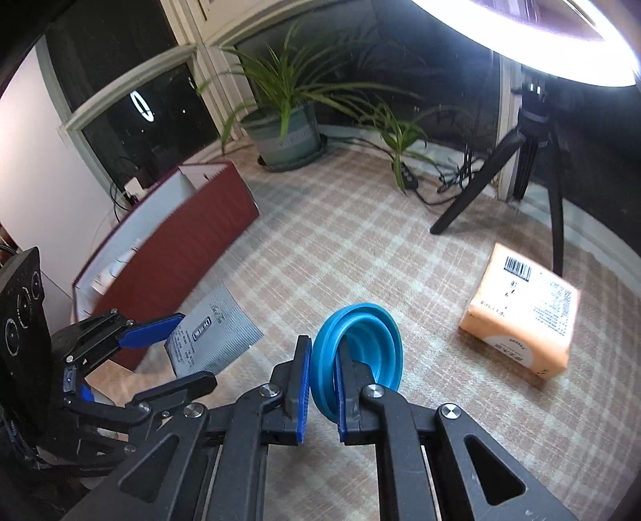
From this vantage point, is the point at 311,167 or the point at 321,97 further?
the point at 311,167

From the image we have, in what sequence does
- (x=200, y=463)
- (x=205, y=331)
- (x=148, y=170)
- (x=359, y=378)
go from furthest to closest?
(x=148, y=170)
(x=205, y=331)
(x=359, y=378)
(x=200, y=463)

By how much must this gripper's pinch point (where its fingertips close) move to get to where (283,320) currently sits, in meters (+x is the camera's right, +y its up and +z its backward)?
(-0.040, -0.007, -0.119)

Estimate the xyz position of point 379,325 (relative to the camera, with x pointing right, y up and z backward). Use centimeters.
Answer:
(2.8, -2.3, -11.7)

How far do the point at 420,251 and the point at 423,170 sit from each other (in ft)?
0.567

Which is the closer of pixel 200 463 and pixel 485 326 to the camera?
pixel 200 463

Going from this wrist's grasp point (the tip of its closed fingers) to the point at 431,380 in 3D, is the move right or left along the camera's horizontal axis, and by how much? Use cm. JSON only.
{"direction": "right", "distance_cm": 9.1}

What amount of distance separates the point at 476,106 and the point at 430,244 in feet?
0.776

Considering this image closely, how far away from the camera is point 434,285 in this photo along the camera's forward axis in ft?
0.764

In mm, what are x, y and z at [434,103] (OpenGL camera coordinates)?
(176, 272, -286)

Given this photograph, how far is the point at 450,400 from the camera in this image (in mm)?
166

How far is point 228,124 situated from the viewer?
0.297 metres

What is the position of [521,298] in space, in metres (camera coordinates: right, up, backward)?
(0.166, -0.017, -0.155)

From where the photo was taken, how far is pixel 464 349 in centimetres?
18.8

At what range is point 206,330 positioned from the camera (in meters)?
0.146

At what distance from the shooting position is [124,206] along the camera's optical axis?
494 millimetres

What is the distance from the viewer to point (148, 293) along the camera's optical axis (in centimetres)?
25.4

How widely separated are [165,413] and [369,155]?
0.462 meters

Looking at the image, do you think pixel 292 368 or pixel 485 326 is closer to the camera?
pixel 292 368

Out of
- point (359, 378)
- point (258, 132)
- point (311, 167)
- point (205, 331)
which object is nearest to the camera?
point (359, 378)

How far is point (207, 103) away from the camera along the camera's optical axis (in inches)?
21.67

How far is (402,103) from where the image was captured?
0.293 meters

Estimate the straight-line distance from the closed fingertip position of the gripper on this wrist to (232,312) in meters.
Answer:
0.062

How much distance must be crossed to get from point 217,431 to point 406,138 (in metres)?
0.362

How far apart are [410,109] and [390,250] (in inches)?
9.13

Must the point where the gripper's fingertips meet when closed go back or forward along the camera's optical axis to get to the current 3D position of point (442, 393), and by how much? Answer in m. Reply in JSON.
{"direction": "forward", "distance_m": 0.042}

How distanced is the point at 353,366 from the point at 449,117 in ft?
1.295
